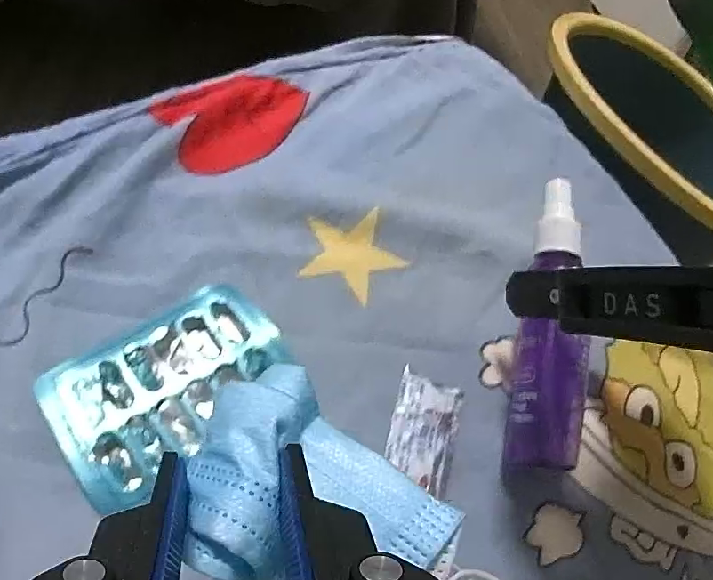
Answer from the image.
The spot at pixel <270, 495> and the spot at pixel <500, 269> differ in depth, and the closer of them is the spot at pixel <270, 495>.
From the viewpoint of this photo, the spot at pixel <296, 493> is 0.09 metres away.
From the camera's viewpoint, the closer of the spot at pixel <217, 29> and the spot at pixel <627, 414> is the spot at pixel <627, 414>.
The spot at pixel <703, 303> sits 0.11 metres from the camera.
